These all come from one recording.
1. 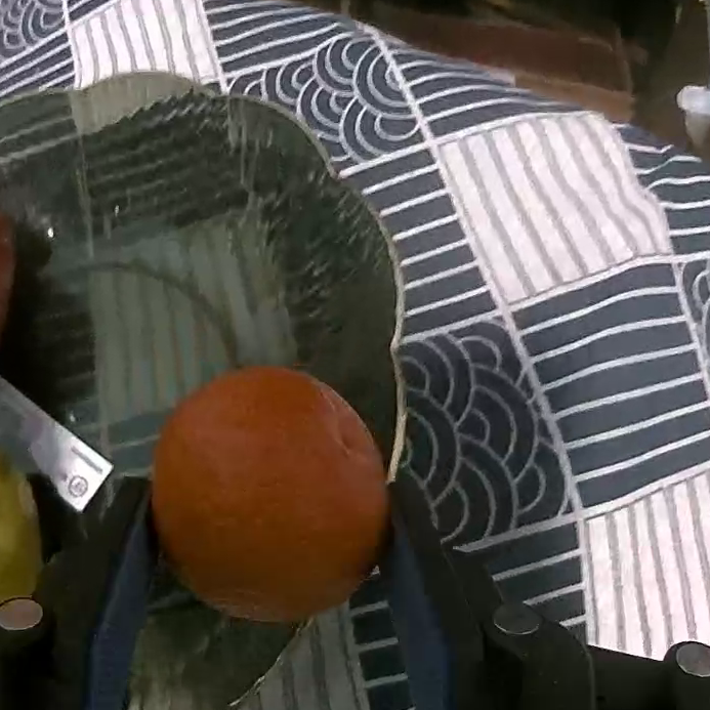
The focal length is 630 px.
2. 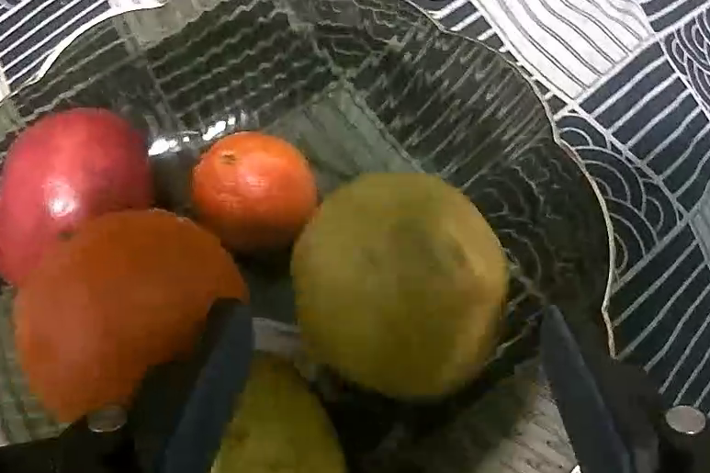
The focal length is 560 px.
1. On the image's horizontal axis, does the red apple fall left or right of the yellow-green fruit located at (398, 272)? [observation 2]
Left.
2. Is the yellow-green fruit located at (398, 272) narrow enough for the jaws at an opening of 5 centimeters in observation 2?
Nope.
